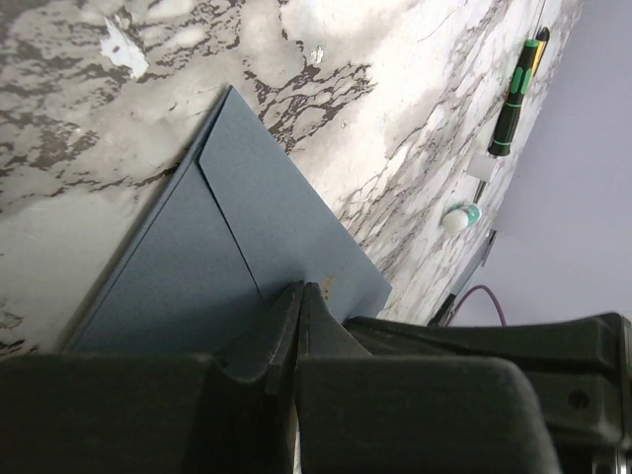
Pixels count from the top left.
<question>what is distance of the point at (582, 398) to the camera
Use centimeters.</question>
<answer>Roughly 15.5 centimeters from the viewpoint.</answer>
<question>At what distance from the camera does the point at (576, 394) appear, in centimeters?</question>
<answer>15.7 centimeters or so.</answer>
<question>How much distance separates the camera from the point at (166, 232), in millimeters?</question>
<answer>Approximately 86 millimeters.</answer>
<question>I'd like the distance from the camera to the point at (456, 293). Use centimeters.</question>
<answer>71.0 centimeters from the camera.</answer>
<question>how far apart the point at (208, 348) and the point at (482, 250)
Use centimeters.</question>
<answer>Best guess: 73.1 centimeters.</answer>
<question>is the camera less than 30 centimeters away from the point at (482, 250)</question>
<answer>No</answer>
